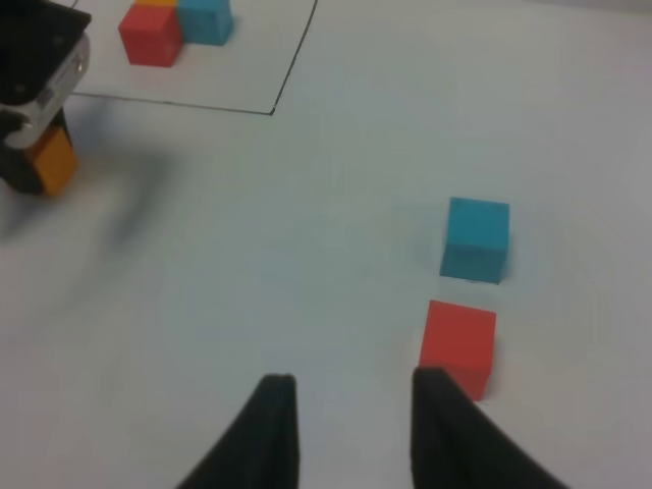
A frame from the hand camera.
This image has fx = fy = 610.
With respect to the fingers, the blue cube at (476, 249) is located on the right.
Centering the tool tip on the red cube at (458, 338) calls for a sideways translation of 2.9 in to the right.
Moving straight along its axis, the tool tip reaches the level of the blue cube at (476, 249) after 10.7 in.
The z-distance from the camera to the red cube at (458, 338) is 14.0 in.
